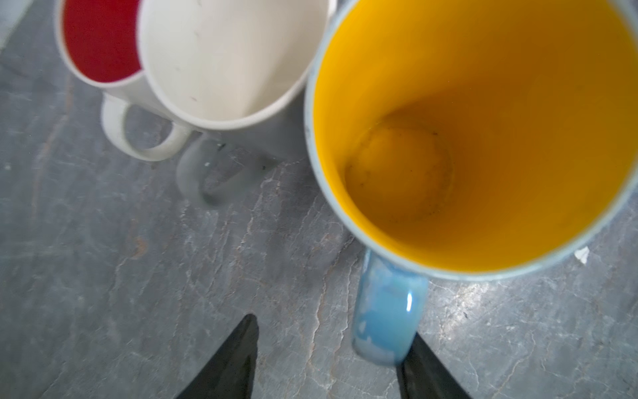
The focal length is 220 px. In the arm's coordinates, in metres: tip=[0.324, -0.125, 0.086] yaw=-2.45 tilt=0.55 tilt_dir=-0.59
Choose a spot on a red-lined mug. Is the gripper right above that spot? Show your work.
Red-lined mug: at (100, 37)
Going straight down, the gripper lands at: (342, 273)
Error right in the picture ≈ -0.134 m
Error up in the picture ≈ 0.142 m
Picture right, in the arm's axes = (cos(yaw), sin(yaw)) = (cos(-2.45), sin(-2.45)) = (-0.770, -0.638)
Picture up, in the arm's axes = (-sin(yaw), cos(yaw)) = (0.638, -0.770)
Move = error right × picture right + error up × picture up = -0.134 × (-0.770, -0.638) + 0.142 × (0.638, -0.770) = (0.194, -0.024) m
Target = tip + move = (0.324, -0.125) + (0.194, -0.024) = (0.518, -0.149) m
Distance to move = √(0.194² + (-0.024)²) = 0.195 m
Lined up (within 0.02 m)? 0.195 ≥ 0.02, so no
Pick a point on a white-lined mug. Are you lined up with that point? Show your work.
White-lined mug: at (224, 58)
Going straight down, the gripper lands at: (342, 273)
Error right in the picture ≈ -0.051 m
Error up in the picture ≈ 0.119 m
Picture right, in the arm's axes = (cos(yaw), sin(yaw)) = (cos(-2.45), sin(-2.45)) = (-0.770, -0.638)
Picture up, in the arm's axes = (-sin(yaw), cos(yaw)) = (0.638, -0.770)
Move = error right × picture right + error up × picture up = -0.051 × (-0.770, -0.638) + 0.119 × (0.638, -0.770) = (0.115, -0.059) m
Target = tip + move = (0.324, -0.125) + (0.115, -0.059) = (0.439, -0.184) m
Distance to move = √(0.115² + (-0.059)²) = 0.129 m
Lined up (within 0.02 m)? 0.129 ≥ 0.02, so no
